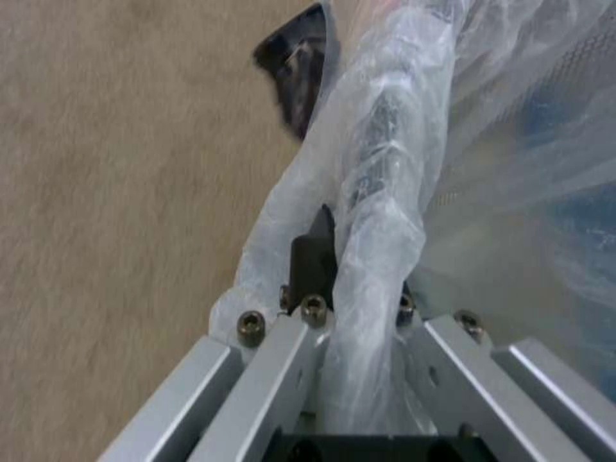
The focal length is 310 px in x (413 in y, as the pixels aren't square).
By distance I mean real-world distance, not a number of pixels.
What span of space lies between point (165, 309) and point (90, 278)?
89 mm

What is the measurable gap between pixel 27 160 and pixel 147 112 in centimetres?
14.5

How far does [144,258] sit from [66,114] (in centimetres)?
17.7

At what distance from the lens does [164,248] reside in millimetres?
398

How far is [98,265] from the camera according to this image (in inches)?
14.61

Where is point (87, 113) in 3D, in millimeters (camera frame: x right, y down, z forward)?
(-288, -118, 404)

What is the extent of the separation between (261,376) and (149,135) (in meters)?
0.424

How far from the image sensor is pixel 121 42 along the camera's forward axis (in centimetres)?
44.1

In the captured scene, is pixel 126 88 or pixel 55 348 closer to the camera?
pixel 55 348

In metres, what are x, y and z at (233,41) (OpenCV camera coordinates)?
(-0.118, -0.233, 0.502)

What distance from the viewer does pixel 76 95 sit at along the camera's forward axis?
0.405 m

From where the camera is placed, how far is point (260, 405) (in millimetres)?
67

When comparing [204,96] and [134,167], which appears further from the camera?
[204,96]

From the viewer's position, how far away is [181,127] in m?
0.444

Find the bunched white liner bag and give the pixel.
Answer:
(379, 212)

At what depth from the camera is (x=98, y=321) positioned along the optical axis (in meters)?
0.359

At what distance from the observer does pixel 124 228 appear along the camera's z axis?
386 mm

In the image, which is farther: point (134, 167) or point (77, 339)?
point (134, 167)
